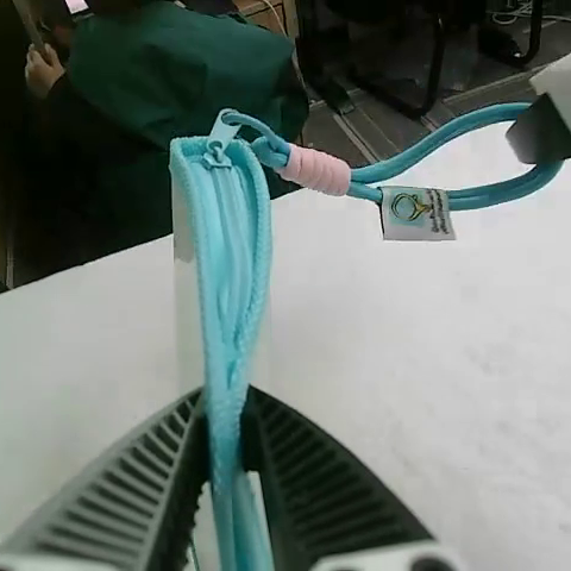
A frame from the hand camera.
The small tag near (416, 213) is approximately 3 centimeters in width.
In the depth comparison of the small tag near (416, 213) and the blue pouch near (228, 263), the closer one is the blue pouch.
Between the white counter near (489, 394) and the blue strap near (465, 161), the greater distance from the camera belongs to the blue strap.
